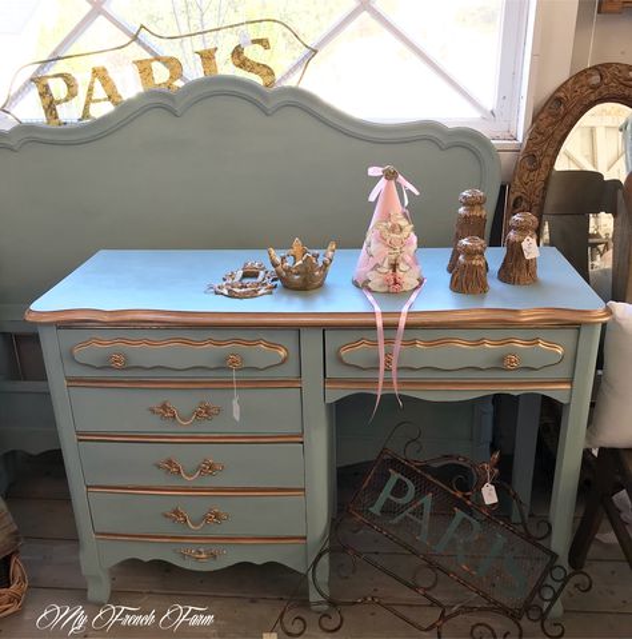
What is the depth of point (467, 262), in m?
1.342
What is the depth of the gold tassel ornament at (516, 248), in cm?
137.7
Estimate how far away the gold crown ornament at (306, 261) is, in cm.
139.6
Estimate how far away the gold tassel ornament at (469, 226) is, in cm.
142.0
